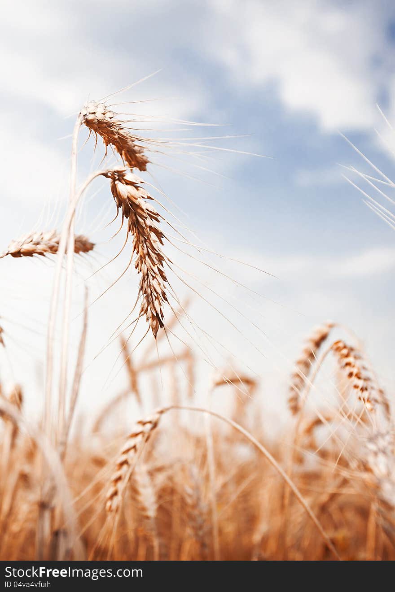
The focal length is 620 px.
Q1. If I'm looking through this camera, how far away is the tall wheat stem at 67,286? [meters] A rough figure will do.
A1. 0.30

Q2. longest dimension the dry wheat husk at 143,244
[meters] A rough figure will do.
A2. 0.09

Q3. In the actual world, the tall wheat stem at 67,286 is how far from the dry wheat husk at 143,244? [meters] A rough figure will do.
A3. 0.06

